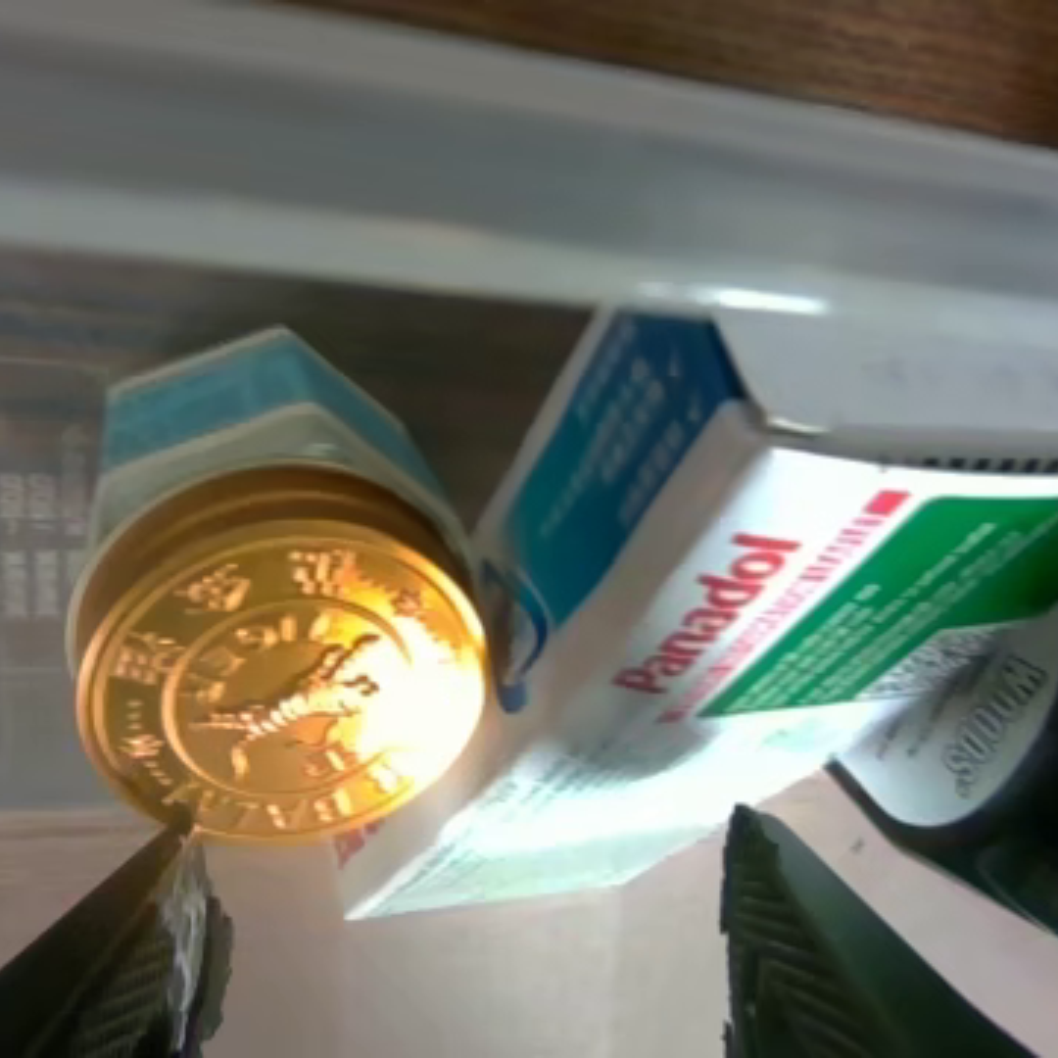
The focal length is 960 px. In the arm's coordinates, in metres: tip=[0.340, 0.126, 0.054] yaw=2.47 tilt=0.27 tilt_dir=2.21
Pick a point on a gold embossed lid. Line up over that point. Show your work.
Gold embossed lid: at (283, 671)
Where the gripper would land: (323, 558)
Error right in the image ≈ -0.012 m
Error up in the image ≈ 0.023 m (as if seen from straight overhead; perspective puts the point's pixel below the landing spot)
Image right, in the arm's axes = (cos(yaw), sin(yaw)) = (cos(2.47), sin(2.47)) = (-0.783, 0.622)
Image up, in the arm's axes = (-sin(yaw), cos(yaw)) = (-0.622, -0.783)
Move = error right · image right + error up · image up = -0.012 · (-0.783, 0.622) + 0.023 · (-0.622, -0.783) = (-0.005, -0.025) m
Target = tip + move = (0.340, 0.126) + (-0.005, -0.025) = (0.335, 0.101) m
Distance to move = √((-0.005)² + (-0.025)²) = 0.025 m
Lined up before moving (within 0.02 m)? 0.025 ≥ 0.02, so no
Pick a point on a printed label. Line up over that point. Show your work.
Printed label: at (938, 759)
Where the gripper would land: (323, 558)
Error right in the image ≈ 0.057 m
Error up in the image ≈ 0.004 m
Image right, in the arm's axes = (cos(yaw), sin(yaw)) = (cos(2.47), sin(2.47)) = (-0.783, 0.622)
Image up, in the arm's axes = (-sin(yaw), cos(yaw)) = (-0.622, -0.783)
Move = error right · image right + error up · image up = 0.057 · (-0.783, 0.622) + 0.004 · (-0.622, -0.783) = (-0.047, 0.032) m
Target = tip + move = (0.340, 0.126) + (-0.047, 0.032) = (0.293, 0.158) m
Distance to move = √((-0.047)² + 0.032²) = 0.057 m
Lined up before moving (within 0.02 m)? 0.057 ≥ 0.02, so no
